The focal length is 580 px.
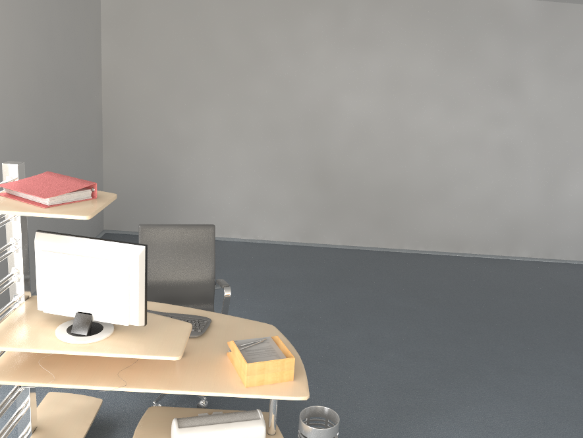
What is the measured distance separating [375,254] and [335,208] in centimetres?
74

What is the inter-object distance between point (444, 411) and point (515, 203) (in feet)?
12.8

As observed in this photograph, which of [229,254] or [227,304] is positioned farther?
[229,254]

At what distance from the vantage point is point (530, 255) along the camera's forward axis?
23.5 feet

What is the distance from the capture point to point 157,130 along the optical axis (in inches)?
266

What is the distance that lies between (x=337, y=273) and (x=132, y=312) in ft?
12.6

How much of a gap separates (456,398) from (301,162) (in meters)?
3.61

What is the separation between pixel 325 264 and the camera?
21.2 feet

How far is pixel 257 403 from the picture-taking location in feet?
12.3

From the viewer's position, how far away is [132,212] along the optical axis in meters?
7.00

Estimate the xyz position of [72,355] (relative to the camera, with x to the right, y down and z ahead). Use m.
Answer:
(-1.01, 0.63, 2.71)

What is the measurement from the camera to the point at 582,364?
15.0 ft

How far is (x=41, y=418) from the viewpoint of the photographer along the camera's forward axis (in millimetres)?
3212

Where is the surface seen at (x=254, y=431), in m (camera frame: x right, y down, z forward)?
(-0.18, 1.02, 2.79)

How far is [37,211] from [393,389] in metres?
2.69

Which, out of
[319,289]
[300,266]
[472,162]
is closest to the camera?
[319,289]

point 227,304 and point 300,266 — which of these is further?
point 300,266

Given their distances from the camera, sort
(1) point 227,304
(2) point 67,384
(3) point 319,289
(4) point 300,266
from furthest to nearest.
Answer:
(4) point 300,266
(3) point 319,289
(1) point 227,304
(2) point 67,384

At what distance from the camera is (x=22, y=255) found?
2.83 metres

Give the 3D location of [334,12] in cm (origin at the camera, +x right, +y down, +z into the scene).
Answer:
(47, -226, 644)

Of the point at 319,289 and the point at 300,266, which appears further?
the point at 300,266

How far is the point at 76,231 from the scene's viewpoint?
20.0 feet

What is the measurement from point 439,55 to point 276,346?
4.82m
